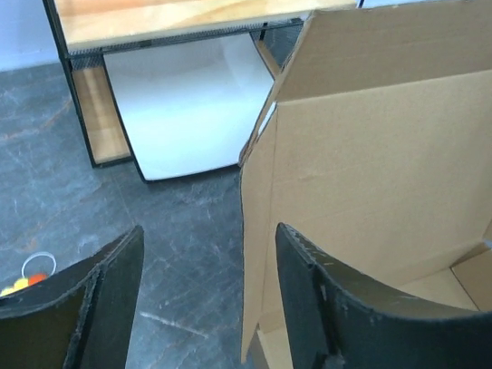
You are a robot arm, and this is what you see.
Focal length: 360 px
Relative to the gripper, the box at <388, 88> is on the right.
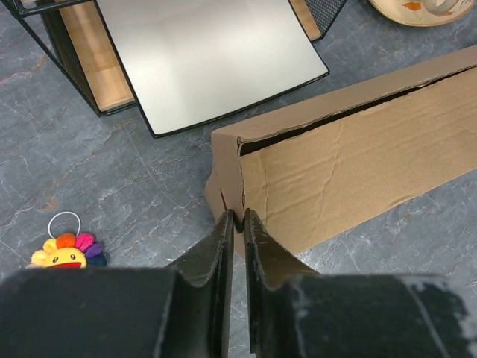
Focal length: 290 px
Relative to the gripper, the box at <323, 163> is on the right.
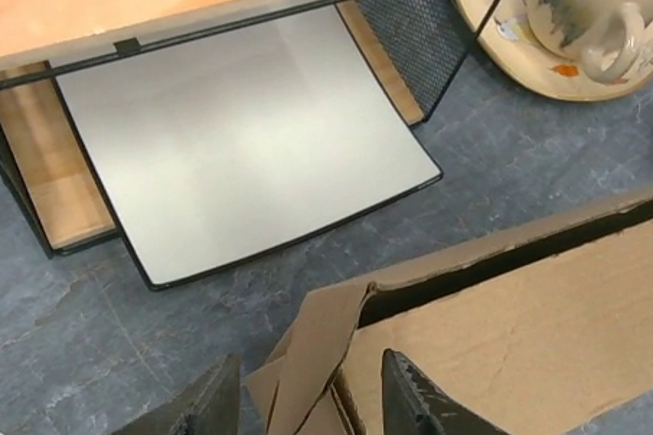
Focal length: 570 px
Relative to the gripper, the cream plate at <547, 74> is on the right.
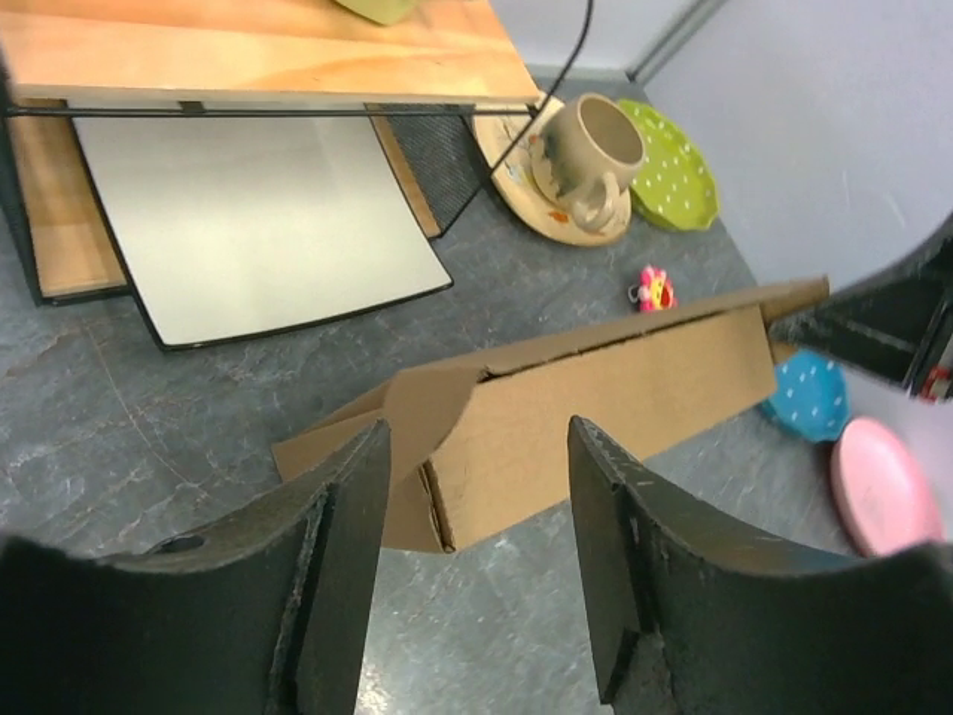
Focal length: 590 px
Relative to the gripper, the mug at <587, 155> is on the right.
